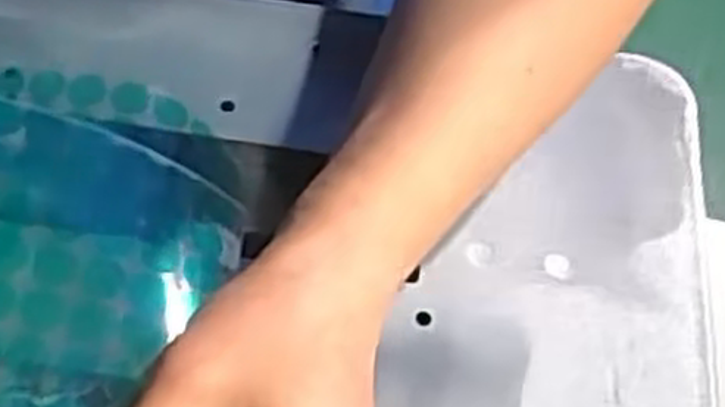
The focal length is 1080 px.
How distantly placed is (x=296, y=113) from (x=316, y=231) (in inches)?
3.66

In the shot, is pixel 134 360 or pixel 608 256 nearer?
pixel 134 360

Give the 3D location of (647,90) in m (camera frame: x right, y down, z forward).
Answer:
(0.096, -0.038, 0.393)

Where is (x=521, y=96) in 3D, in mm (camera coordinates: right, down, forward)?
(43, -30, 314)

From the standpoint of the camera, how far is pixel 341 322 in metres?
0.262

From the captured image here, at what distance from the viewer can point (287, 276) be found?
260 millimetres

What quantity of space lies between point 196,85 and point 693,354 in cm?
17.5

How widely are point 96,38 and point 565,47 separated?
0.154 meters

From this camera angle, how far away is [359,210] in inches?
11.02

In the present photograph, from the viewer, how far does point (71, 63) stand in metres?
0.354

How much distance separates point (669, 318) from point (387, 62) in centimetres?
11.6

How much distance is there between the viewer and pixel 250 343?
0.809ft

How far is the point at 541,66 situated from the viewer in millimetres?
316

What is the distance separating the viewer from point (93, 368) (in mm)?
263

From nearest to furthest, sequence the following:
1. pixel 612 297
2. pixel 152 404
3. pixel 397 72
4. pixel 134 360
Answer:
pixel 152 404, pixel 134 360, pixel 397 72, pixel 612 297

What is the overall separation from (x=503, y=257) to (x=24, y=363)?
156 mm

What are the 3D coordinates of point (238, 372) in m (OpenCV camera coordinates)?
(-0.028, 0.038, 0.243)

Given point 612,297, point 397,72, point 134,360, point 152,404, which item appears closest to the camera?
point 152,404

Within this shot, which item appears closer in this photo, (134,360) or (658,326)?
(134,360)

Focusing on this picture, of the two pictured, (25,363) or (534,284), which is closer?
(25,363)

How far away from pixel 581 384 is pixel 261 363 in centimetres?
12.2

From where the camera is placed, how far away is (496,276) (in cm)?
34.3

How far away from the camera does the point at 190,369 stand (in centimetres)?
24.3
